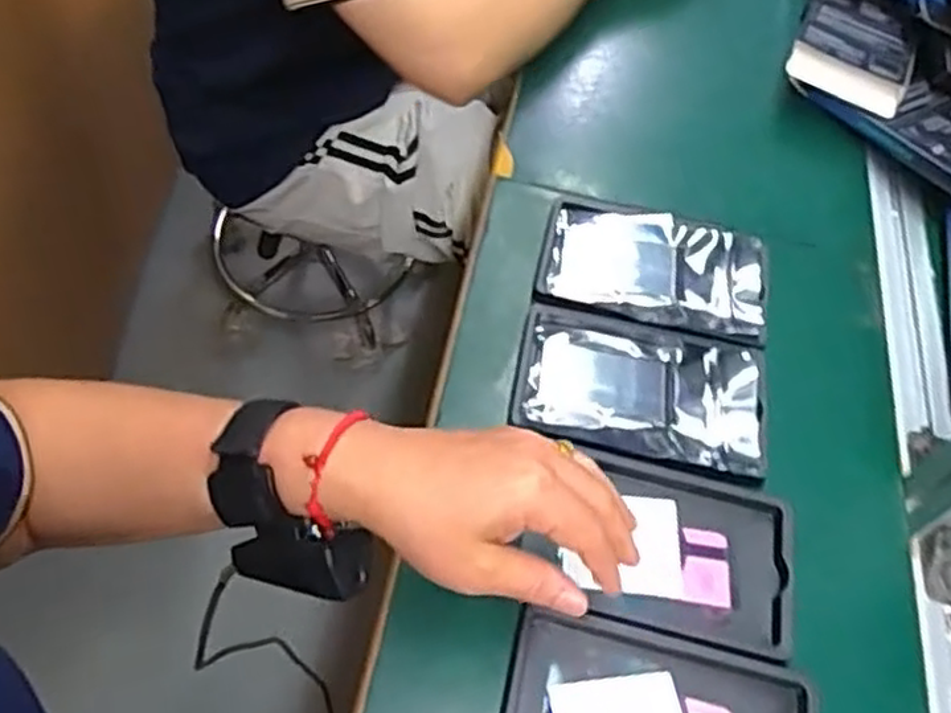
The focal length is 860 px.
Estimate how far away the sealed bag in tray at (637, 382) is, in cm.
55.3
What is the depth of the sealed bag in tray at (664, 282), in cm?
60.8
